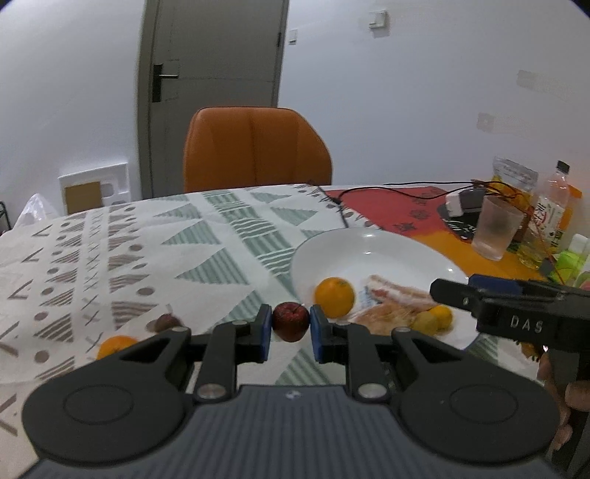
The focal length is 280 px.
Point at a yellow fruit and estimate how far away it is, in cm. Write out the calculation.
Location: (335, 293)
Edge pixels: (322, 281), (348, 312)
Size in pixels = sqrt((348 - 322)**2 + (312 - 281)**2) = 40 px
True size ~ 3.7 cm
Depth = focal length * true size / size in pixels = 280 * 3.7 / 40 = 25.9 cm
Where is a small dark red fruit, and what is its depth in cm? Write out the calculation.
Location: (290, 316)
Edge pixels: (290, 301), (290, 342)
Size in pixels = 342 - 301 = 41 px
True size ~ 2.1 cm
Depth = focal length * true size / size in pixels = 280 * 2.1 / 41 = 14.3 cm
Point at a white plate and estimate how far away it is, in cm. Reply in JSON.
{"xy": [351, 253], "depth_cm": 32.5}
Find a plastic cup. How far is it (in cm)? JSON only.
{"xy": [498, 223], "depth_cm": 37.6}
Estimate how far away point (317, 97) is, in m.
1.283
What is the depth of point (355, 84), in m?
1.035
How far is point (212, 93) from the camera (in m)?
1.404
